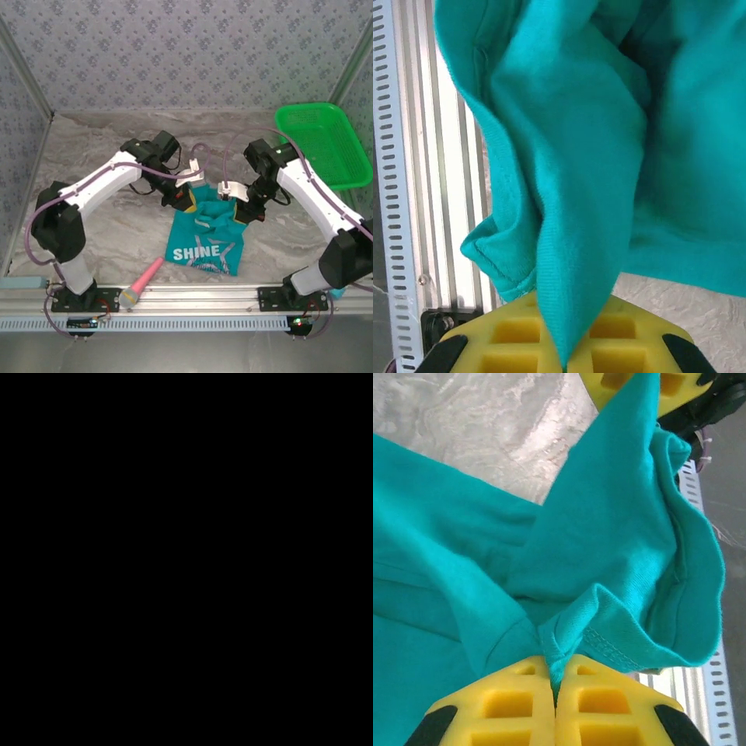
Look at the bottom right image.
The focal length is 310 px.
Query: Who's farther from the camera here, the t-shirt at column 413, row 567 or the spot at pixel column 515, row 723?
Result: It's the t-shirt at column 413, row 567.
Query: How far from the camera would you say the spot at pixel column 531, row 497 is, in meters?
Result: Depth: 0.306m.
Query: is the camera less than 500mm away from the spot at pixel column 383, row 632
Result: Yes
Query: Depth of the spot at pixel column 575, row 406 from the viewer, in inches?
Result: Its depth is about 14.4in.
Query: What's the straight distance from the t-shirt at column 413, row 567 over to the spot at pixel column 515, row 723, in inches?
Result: Roughly 8.1in in a straight line.
